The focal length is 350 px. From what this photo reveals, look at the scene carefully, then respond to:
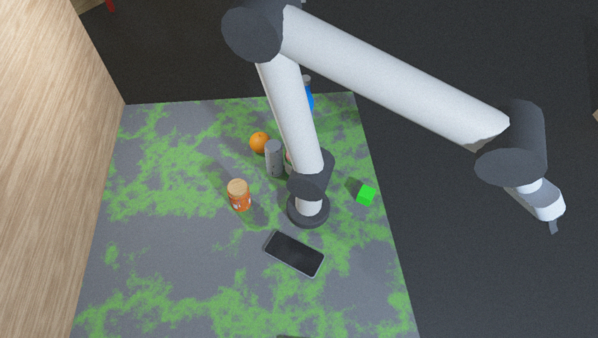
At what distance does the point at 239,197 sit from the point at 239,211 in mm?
77

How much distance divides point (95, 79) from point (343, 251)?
907 mm

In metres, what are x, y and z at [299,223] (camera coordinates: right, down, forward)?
(0.001, 0.155, 1.005)

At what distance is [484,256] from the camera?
6.206 feet

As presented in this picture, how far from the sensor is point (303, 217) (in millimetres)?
1011

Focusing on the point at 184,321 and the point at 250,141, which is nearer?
the point at 184,321

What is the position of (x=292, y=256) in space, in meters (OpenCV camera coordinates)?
(-0.018, 0.241, 0.972)

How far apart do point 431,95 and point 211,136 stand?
0.840 metres

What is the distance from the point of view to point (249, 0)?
0.522m

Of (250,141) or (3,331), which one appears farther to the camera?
(250,141)

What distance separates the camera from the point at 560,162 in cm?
225.7

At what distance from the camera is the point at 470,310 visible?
173.3 centimetres

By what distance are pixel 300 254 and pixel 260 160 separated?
0.348 meters

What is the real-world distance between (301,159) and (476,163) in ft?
1.190

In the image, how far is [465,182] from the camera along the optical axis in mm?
2155

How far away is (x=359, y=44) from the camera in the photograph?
54.9 centimetres

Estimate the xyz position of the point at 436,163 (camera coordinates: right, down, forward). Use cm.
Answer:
(86.9, -3.3, 223.1)

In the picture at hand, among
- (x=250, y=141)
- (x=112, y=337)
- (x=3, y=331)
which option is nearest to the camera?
(x=3, y=331)

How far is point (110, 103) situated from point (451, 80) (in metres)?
2.365

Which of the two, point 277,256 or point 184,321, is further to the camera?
point 277,256

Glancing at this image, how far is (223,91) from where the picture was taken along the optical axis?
8.392ft

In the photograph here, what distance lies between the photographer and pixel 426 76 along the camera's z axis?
55.3 centimetres

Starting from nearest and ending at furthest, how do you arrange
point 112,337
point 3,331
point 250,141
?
point 3,331 < point 112,337 < point 250,141
